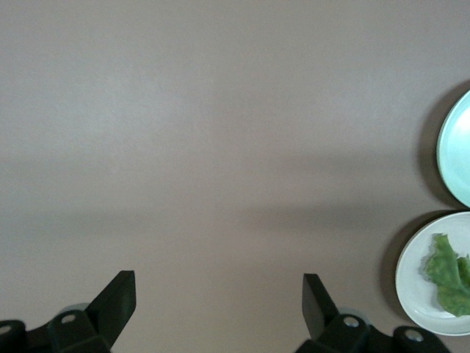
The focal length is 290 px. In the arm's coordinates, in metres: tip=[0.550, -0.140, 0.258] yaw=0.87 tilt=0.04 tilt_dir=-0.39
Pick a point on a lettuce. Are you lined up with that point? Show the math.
Lettuce: at (449, 274)
Where the gripper would land: (228, 199)
Offset right in the image ≈ 0.318 m
Offset up in the image ≈ -0.114 m
Image right, in the arm's axes = (cos(yaw), sin(yaw)) = (cos(0.87), sin(0.87)) = (0.645, 0.764)
Image up, in the arm's axes = (-sin(yaw), cos(yaw)) = (-0.764, 0.645)
Move = offset right × image right + offset up × image up = 0.318 × (0.645, 0.764) + (-0.114) × (-0.764, 0.645) = (0.292, 0.169) m
Target = tip + move = (0.550, -0.140) + (0.292, 0.169) = (0.842, 0.029) m
Length of the move = √(0.292² + 0.169²) = 0.337 m
Lined up (within 0.02 m)? 0.337 ≥ 0.02, so no
